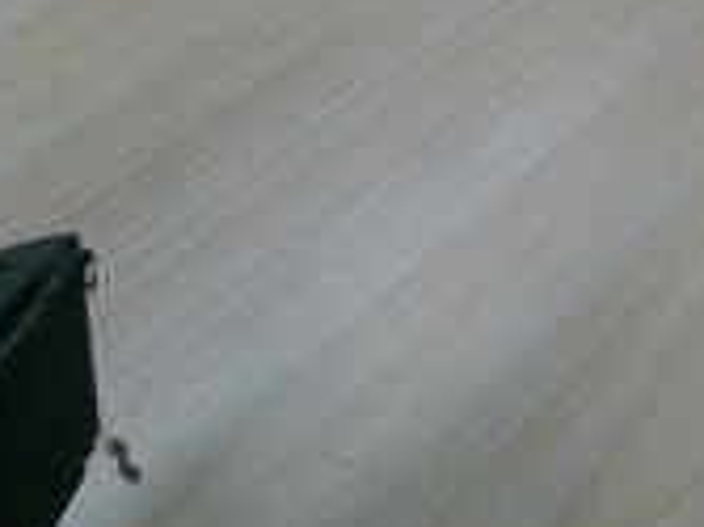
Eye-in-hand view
Operator: How far is the point at x=292, y=141 to the point at x=111, y=162 in centimetres? Just the number.
Robot: 3
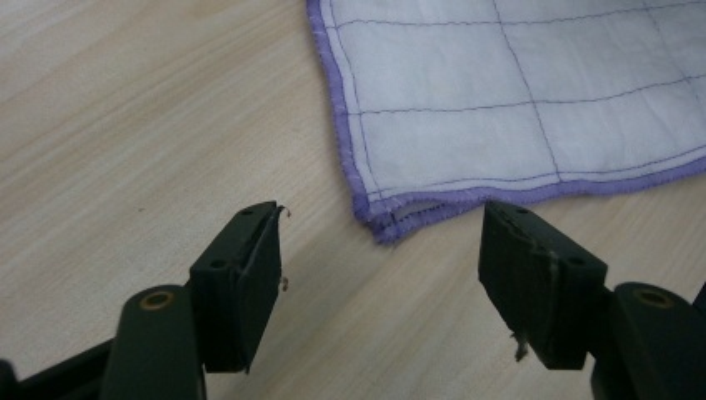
Operator: How far is the point at x=400, y=349 to the point at x=357, y=197 in centimetres? Just the number.
Robot: 6
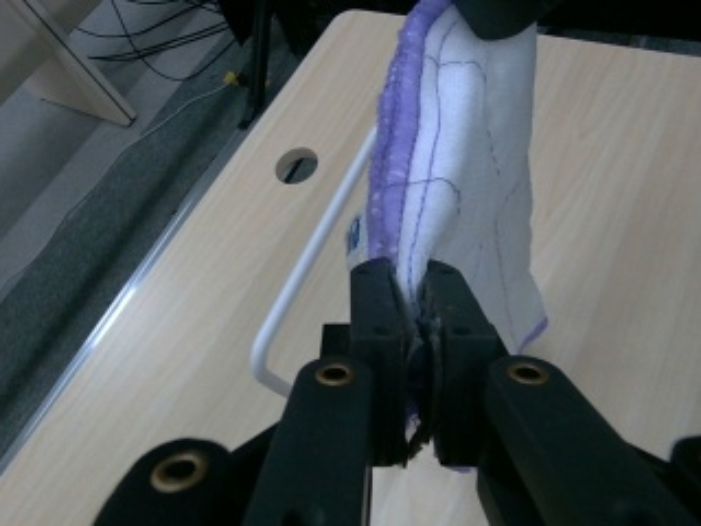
Operator: How far is the point at x=432, y=71 to the point at x=559, y=178 in centimetres? Just the number.
Robot: 36
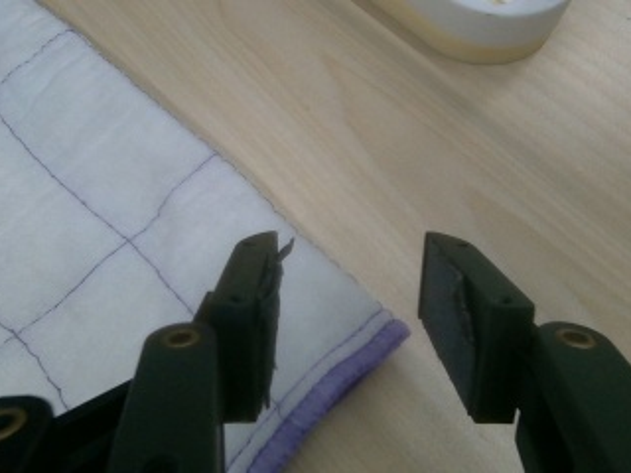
Operator: How far is the point at x=618, y=121 to the point at x=129, y=190 in centimetres? Just the number.
Robot: 19
